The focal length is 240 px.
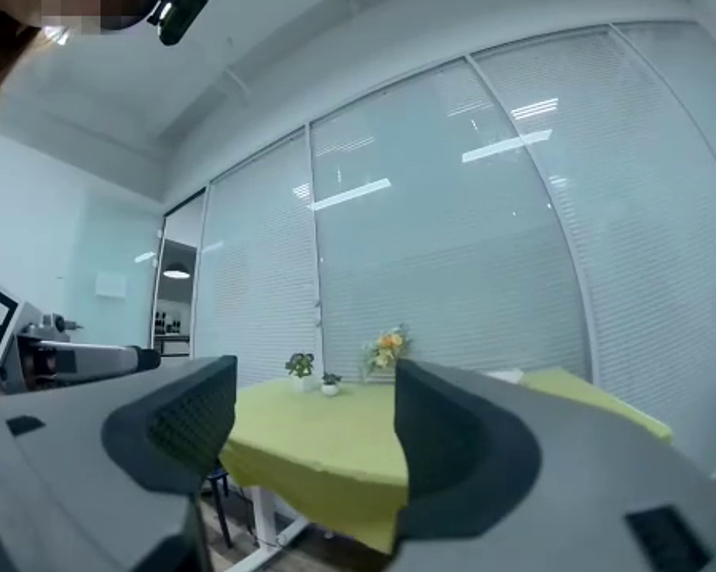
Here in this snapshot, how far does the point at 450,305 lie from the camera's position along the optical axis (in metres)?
0.957

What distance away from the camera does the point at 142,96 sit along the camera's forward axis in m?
1.366

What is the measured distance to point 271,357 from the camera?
1.233 m

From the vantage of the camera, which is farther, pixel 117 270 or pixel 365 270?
pixel 117 270

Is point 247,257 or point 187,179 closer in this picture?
point 247,257

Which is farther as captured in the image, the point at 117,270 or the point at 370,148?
the point at 117,270

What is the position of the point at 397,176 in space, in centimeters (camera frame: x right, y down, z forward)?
(20.8, -52.1, 109.3)

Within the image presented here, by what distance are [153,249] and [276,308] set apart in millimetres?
1870

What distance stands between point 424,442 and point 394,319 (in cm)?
96.2

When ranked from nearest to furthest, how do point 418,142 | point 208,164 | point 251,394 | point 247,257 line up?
point 251,394 < point 418,142 < point 247,257 < point 208,164

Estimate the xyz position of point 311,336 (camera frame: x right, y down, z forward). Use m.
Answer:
(-0.218, 0.252, 1.161)

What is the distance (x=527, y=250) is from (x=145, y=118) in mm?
3565

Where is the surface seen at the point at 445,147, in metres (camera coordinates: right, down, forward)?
(0.439, -0.629, 1.013)

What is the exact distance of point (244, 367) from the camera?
4.257 ft

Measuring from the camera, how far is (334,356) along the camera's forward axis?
1.110m

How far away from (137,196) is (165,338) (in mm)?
1574

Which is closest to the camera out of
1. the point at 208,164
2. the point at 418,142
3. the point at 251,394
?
the point at 251,394

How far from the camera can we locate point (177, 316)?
2.126 meters

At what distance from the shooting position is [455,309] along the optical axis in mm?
948

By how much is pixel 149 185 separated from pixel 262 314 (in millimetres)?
2250

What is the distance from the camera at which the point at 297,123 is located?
137.8cm

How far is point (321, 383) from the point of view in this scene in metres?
0.889

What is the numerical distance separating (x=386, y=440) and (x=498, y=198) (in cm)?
94.6
